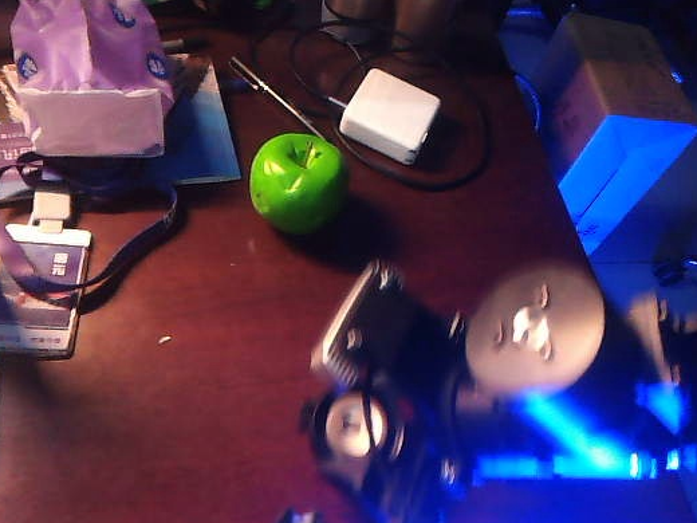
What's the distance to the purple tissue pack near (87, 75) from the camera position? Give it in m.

0.442 meters

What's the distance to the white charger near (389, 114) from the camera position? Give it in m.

0.576 meters

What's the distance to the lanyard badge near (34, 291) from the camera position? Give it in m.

0.440 meters

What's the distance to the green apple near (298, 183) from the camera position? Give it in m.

0.464 meters

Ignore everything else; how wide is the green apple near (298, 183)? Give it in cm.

7.6 centimeters

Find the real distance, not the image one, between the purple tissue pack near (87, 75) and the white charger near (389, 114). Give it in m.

0.262 meters

